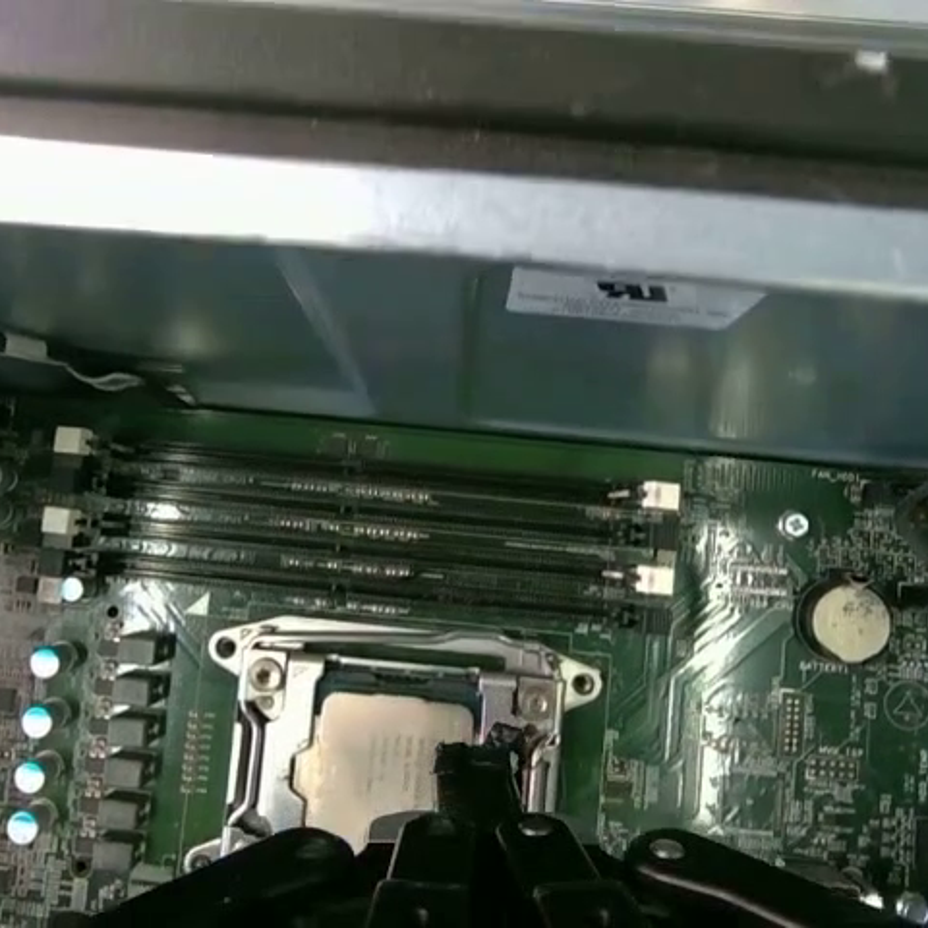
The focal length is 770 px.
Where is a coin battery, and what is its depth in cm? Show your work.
Location: (845, 621)
Endpoints: (800, 604), (889, 637)
Apparent span = √((889 - 800)² + (637 - 604)²) = 95 px
Physical span ≈ 2.3 cm
Distance = focal length × physical span / apparent span = 770 × 2.3 / 95 = 18.6 cm
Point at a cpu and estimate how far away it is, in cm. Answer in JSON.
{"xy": [360, 754], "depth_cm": 19.4}
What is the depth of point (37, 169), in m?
0.059
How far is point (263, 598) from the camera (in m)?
0.205
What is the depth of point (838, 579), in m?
0.199
